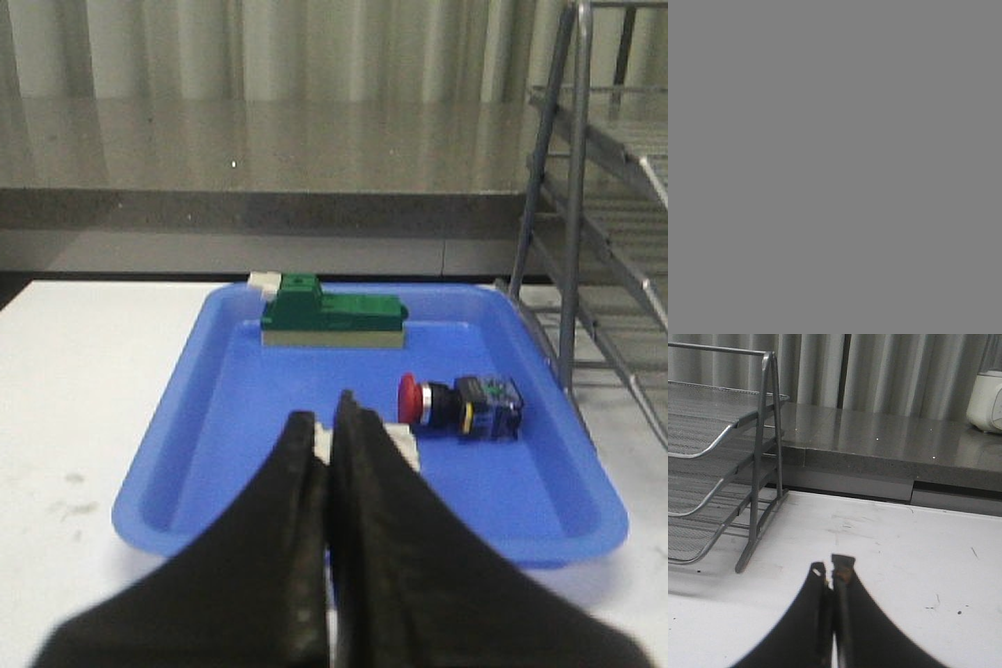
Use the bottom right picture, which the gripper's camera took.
- how far is the hand from the rack @ 674,452 at the finger tips
A: 0.307 metres
B: 0.537 metres
C: 0.939 metres
D: 0.176 metres
- A
